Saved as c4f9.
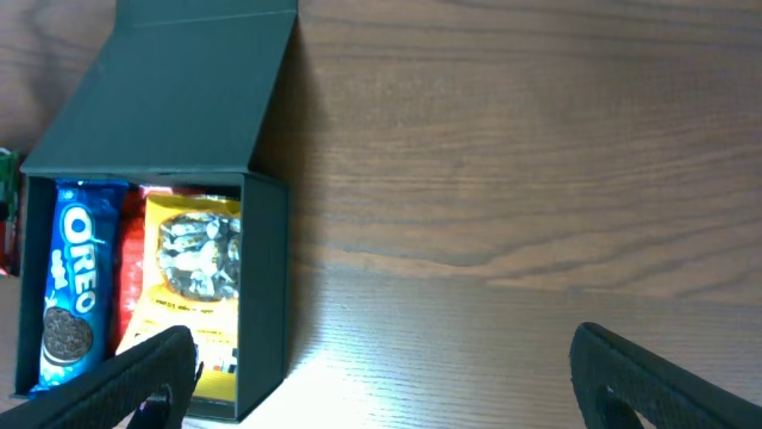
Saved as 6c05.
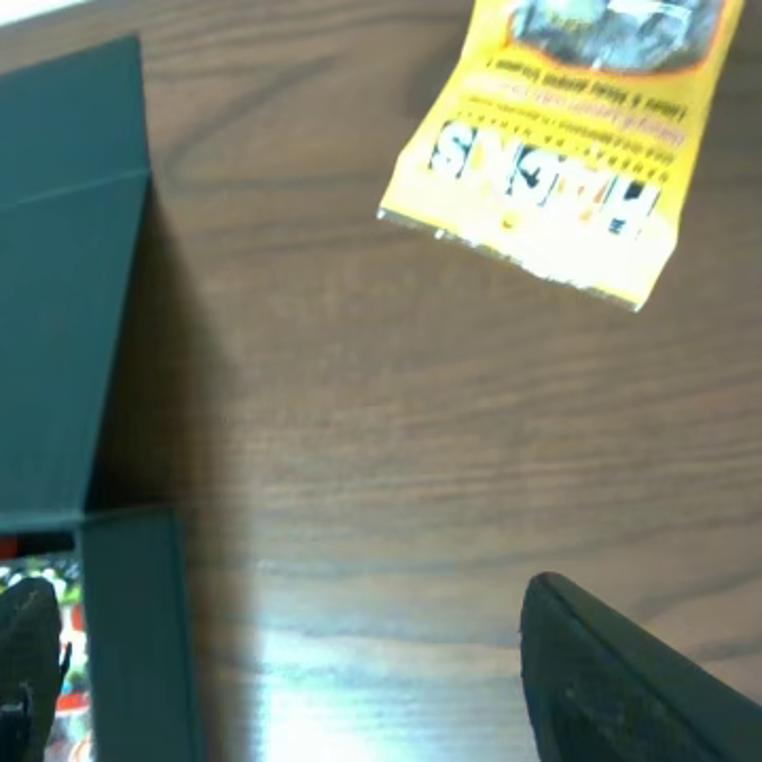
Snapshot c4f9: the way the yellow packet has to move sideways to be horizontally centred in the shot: right.
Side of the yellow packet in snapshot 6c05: right.
